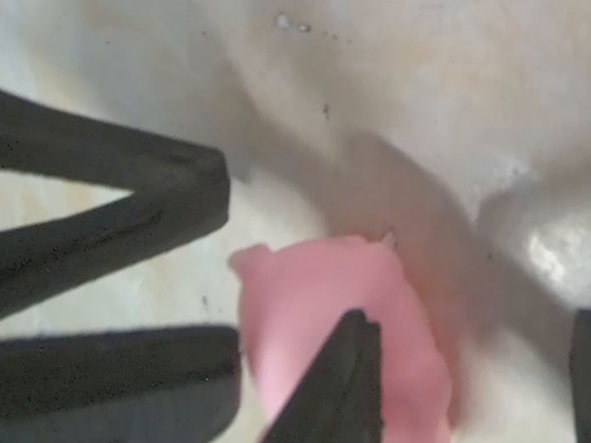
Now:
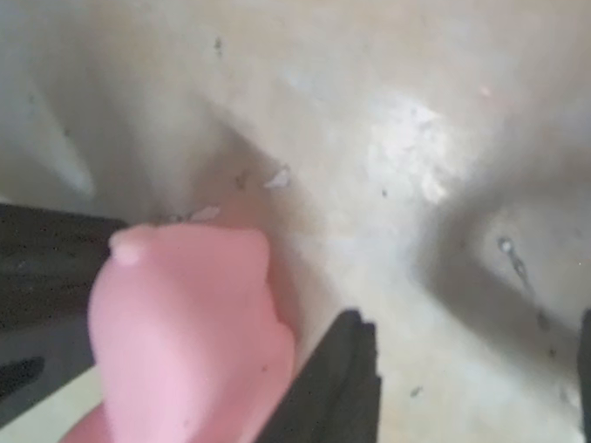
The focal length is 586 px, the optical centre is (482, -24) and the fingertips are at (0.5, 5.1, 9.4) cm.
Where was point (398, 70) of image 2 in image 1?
[498, 128]
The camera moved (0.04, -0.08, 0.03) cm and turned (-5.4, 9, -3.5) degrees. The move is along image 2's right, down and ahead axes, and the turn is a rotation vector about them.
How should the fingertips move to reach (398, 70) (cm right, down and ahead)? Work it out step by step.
Same point in image 1: (498, 128)
Lens distortion: small
Without the rotation = (498, 128) rotated by (5.4, -9, 3.5) degrees = (399, 69)
Parallax in x = 399 - 398 = 1 px, too small to triangulate
Estimated depth: about 10.2 cm
Right of the camera = (x - centre x) * depth / focal length = (398 - 482) * 10.2 / 586 = -1.5 cm
Down from the camera = (y - centre y) * depth / focal length = (70 - (-24)) * 10.2 / 586 = 1.6 cm
Offset = (right, down, depth) - fingertips = (-1.5, 1.6, 10.2) - (0.5, 5.1, 9.4) = (-2.0, -3.5, 0.8) cm
Between the fingers? no
